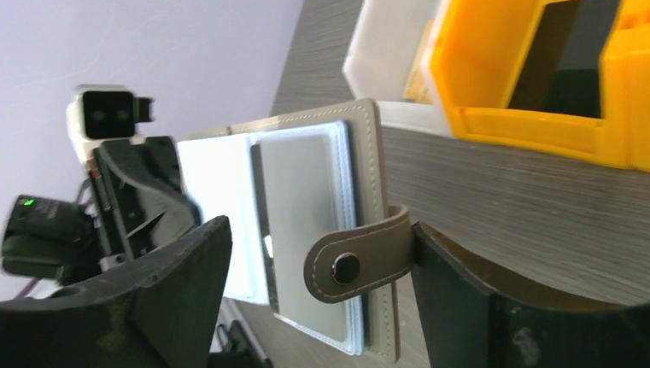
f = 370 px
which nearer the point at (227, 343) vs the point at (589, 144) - the point at (589, 144)
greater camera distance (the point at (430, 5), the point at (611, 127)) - the point at (430, 5)
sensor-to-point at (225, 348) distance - 607 mm
